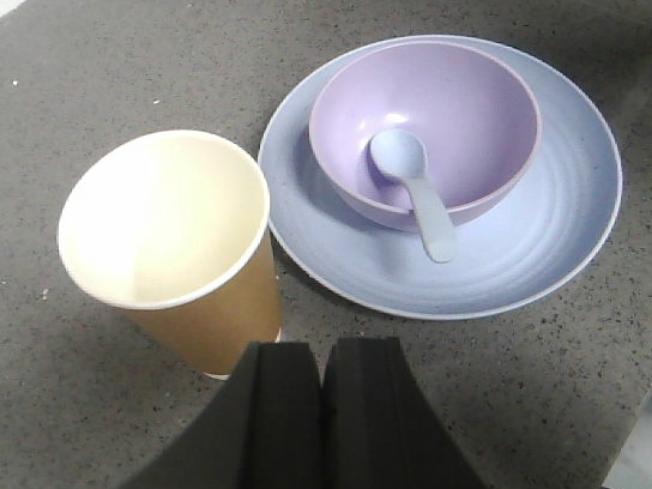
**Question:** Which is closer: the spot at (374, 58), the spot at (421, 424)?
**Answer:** The spot at (421, 424)

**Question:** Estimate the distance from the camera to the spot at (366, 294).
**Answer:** Approximately 341 mm

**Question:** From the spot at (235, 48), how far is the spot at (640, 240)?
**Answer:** Approximately 333 mm

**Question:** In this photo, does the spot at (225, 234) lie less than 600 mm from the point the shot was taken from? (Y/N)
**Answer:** Y

